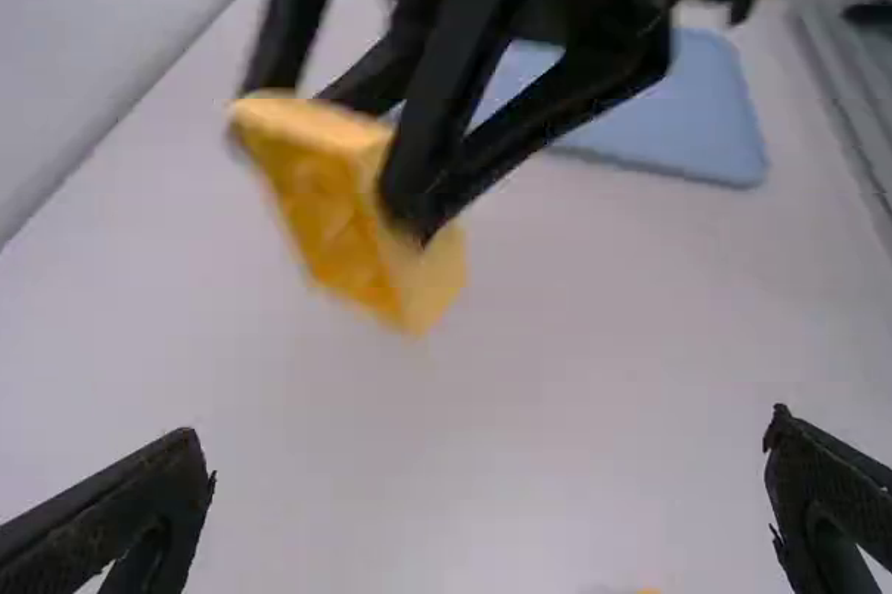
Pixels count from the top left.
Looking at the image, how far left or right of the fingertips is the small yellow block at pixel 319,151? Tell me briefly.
From here, 3.1cm left.

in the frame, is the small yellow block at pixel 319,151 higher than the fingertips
Yes.

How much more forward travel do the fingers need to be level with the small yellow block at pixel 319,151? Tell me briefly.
3.2cm.

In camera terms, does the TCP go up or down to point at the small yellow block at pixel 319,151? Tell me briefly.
Move the hand up.

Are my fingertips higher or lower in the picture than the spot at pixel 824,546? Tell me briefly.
In the picture, the fingertips appear higher than the spot at pixel 824,546.

